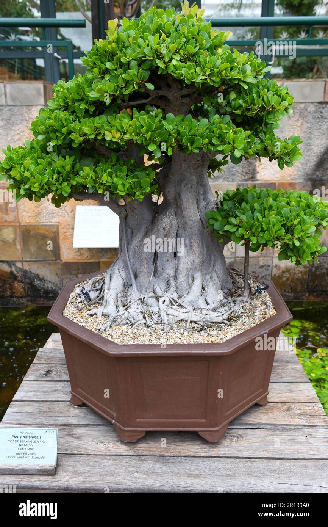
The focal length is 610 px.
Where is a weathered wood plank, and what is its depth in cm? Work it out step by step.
Pixel: (63, 392)
Opposite edges: (17, 392), (314, 392)
Apparent span = 314 - 17 = 297 px
Actual span ≈ 85.6 cm
Distance from the camera = focal length · actual span / apparent span = 610 · 85.6 / 297 = 175.8 cm
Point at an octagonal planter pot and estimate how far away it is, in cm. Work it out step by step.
Pixel: (168, 375)
Opposite edges: (69, 373), (269, 379)
Apparent span = √((269 - 69)² + (379 - 373)²) = 200 px
Actual span ≈ 50.9 cm
Distance from the camera = focal length · actual span / apparent span = 610 · 50.9 / 200 = 155.2 cm
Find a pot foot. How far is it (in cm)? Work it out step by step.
Pixel: (129, 435)
Opposite edges: (116, 432), (142, 436)
Apparent span = √((142 - 116)² + (436 - 432)²) = 26 px
Actual span ≈ 6.9 cm
Distance from the camera = focal length · actual span / apparent span = 610 · 6.9 / 26 = 161.9 cm
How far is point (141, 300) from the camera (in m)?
1.713
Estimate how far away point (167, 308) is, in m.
1.668
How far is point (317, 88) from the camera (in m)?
2.374
